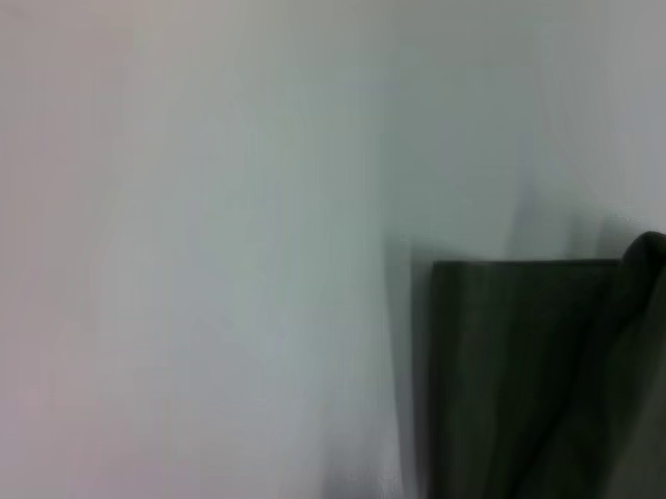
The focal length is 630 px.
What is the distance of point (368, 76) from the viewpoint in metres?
0.19

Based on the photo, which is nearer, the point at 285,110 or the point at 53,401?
the point at 53,401

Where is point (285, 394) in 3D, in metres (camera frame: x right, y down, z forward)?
(-0.011, 0.038, 0.169)

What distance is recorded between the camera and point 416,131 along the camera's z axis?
199 mm

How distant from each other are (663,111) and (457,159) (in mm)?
117

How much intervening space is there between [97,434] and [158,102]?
80 millimetres

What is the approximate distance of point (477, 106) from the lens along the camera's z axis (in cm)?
21.4

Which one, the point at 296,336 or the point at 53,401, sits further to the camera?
the point at 296,336

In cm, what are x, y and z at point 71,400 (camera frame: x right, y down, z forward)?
(-5.7, 3.3, 14.2)

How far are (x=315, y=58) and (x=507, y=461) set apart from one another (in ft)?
0.44

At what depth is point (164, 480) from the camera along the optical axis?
151 millimetres

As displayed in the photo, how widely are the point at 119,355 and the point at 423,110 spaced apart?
117mm

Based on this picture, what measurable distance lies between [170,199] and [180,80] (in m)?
0.03

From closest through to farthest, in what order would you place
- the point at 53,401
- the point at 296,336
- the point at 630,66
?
the point at 53,401 < the point at 296,336 < the point at 630,66

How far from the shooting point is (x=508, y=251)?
21.5 centimetres

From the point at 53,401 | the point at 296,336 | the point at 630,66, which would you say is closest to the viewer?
the point at 53,401

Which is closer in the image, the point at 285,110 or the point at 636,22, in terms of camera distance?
the point at 285,110

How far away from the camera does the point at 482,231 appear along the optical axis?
21.0 cm

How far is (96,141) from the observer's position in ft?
0.49

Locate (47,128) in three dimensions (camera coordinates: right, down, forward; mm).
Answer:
(-63, -28, 145)

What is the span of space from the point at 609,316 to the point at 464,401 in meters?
0.06

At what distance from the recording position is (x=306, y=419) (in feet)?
0.56

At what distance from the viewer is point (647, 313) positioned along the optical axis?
20.1 centimetres
